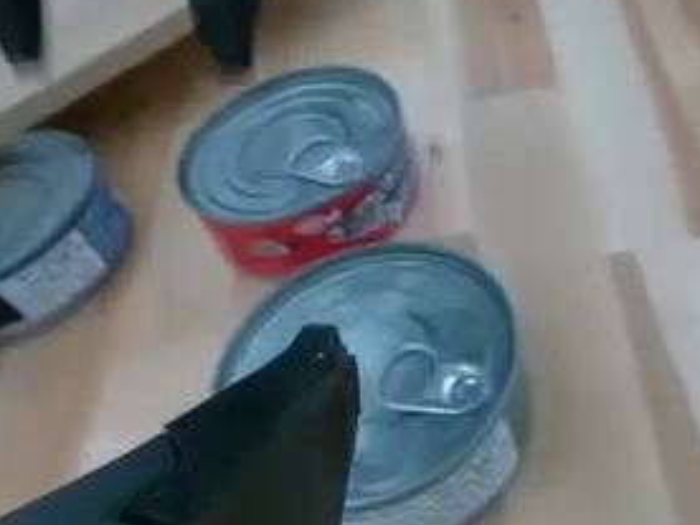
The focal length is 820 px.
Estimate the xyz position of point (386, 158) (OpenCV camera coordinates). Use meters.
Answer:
(0.014, -0.037, 0.289)

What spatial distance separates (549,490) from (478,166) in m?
0.14

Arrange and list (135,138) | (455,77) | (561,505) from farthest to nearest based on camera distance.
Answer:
1. (135,138)
2. (455,77)
3. (561,505)

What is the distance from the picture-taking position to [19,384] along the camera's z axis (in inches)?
12.42

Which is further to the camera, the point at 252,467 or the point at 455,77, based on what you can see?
the point at 455,77

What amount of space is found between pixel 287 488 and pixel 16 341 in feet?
0.90

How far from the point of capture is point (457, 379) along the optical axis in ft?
0.70

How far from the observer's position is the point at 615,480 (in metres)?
0.21

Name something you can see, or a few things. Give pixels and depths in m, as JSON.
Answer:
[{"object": "green tin", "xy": [396, 381], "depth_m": 0.220}]

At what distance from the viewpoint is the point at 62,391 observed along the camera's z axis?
30.6 cm

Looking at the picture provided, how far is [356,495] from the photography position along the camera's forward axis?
203mm

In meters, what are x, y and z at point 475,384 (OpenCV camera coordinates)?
(0.033, 0.031, 0.210)

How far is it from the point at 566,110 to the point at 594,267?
0.09 meters

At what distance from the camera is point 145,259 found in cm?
34.1

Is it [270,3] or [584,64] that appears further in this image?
[270,3]

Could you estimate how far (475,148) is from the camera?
32.3cm

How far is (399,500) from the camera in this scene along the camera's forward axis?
0.20 m

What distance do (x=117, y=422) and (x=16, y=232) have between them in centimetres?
8.7
